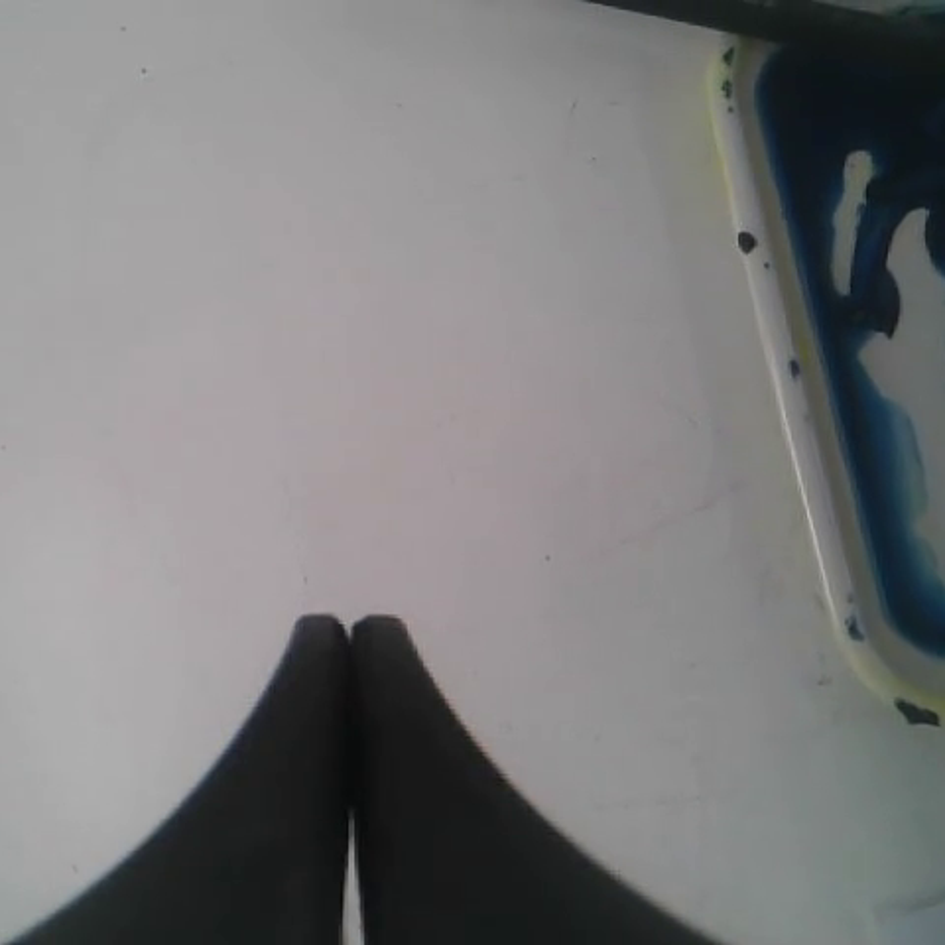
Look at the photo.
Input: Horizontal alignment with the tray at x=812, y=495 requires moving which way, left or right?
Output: Right, I think.
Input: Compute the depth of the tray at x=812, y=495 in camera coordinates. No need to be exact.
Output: Maybe 249 mm.
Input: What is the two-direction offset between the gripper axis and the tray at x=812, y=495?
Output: Move 119 mm right and 32 mm down.
